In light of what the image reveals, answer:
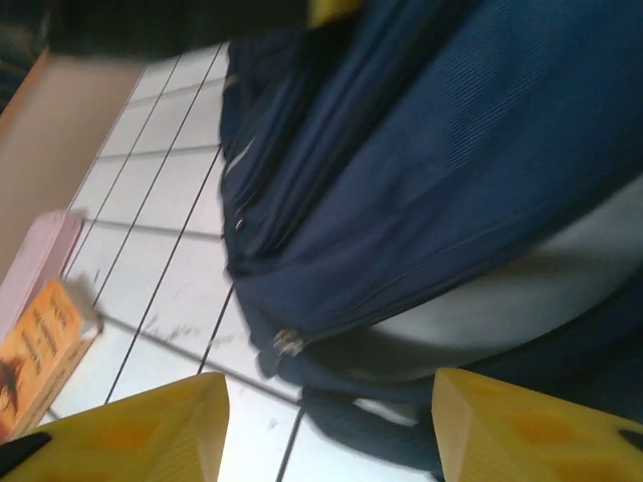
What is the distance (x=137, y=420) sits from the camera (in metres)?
0.070

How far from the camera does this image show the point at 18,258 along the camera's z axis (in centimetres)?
51.8

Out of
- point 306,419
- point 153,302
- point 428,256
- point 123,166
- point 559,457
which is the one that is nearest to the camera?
point 559,457

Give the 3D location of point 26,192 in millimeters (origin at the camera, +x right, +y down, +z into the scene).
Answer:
(-440, -79, 587)

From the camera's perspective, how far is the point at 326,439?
221mm

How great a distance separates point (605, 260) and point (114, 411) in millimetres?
193

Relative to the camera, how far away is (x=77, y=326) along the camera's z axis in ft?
1.253

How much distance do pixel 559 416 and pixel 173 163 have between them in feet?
1.506

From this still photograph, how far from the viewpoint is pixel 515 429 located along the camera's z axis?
69 millimetres

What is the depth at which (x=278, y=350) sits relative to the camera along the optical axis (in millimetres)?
180

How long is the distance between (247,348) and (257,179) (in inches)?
5.55

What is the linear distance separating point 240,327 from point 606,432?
0.834ft

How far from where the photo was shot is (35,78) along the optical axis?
1.950 ft

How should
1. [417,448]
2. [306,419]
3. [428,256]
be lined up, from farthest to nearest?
[306,419]
[417,448]
[428,256]

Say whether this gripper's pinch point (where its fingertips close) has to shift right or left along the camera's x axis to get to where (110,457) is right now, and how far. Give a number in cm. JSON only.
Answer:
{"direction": "left", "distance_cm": 3.3}

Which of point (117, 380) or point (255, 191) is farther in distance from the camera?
point (117, 380)

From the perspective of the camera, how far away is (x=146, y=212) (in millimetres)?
443

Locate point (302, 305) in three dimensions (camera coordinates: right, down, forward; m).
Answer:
(-0.008, 0.025, 0.165)

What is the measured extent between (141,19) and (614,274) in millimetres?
197

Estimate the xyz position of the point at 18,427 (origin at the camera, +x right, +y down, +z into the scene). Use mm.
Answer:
(-287, 173, 373)

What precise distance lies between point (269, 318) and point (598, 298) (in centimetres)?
14.5

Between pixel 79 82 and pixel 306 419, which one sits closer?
pixel 306 419

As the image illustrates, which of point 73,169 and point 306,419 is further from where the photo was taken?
point 73,169

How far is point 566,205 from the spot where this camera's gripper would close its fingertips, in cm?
8.9

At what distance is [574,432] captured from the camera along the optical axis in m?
0.064

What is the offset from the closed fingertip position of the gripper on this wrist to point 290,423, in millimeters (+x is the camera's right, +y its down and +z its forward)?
(-20, 73, 145)

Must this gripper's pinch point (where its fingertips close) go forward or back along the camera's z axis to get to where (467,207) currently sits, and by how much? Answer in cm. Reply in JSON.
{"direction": "forward", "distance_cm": 4.0}
